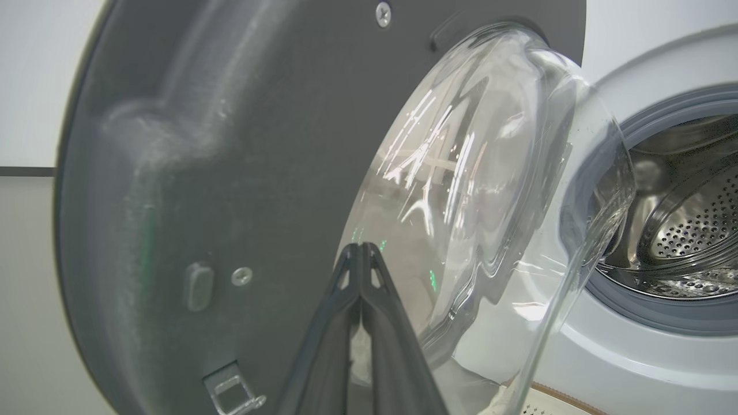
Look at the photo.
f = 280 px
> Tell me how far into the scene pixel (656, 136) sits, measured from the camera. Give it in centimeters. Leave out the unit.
34.1
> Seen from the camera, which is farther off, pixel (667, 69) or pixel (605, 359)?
pixel (605, 359)
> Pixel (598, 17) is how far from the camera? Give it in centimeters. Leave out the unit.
30.9
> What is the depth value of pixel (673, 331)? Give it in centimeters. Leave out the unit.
38.5
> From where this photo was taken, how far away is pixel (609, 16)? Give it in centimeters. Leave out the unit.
30.5
